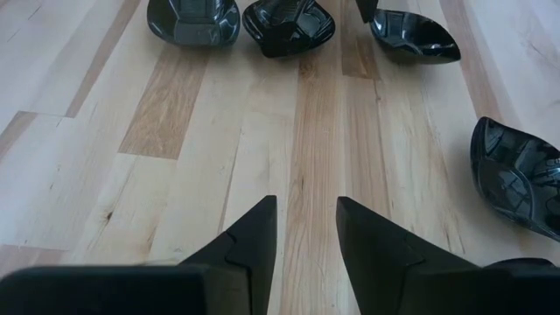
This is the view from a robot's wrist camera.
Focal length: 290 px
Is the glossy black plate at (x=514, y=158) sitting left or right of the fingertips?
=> right
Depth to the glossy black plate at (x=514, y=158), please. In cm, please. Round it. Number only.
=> 22
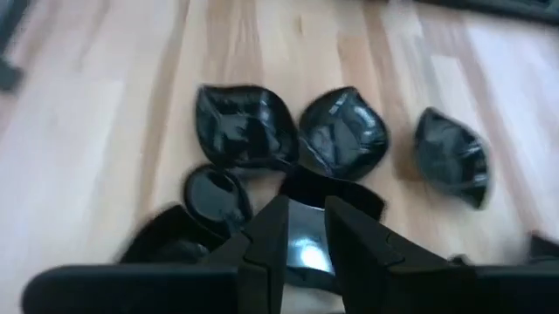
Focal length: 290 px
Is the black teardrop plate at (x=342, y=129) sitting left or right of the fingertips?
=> right
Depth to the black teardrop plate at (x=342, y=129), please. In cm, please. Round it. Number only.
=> 27
